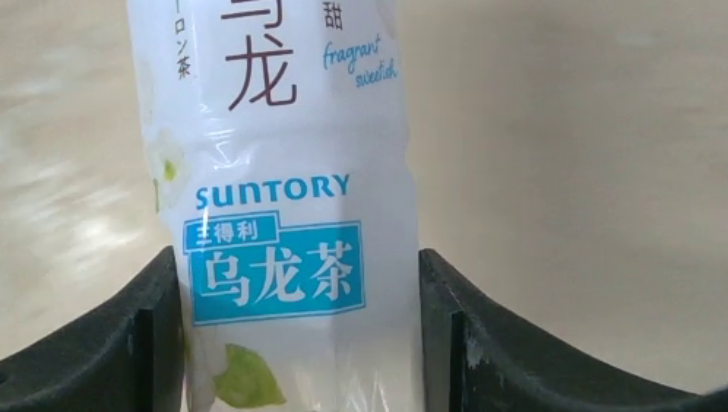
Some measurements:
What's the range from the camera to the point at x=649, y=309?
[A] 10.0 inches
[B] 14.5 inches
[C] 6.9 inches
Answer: A
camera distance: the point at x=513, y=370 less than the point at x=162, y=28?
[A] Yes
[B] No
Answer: A
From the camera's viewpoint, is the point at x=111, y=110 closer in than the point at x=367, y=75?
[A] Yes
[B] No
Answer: B
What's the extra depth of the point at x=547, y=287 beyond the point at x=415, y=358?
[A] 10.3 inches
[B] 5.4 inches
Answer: B
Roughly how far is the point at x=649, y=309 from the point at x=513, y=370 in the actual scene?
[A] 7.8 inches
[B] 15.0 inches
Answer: A
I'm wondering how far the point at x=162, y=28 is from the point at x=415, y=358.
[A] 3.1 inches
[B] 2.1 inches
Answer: A
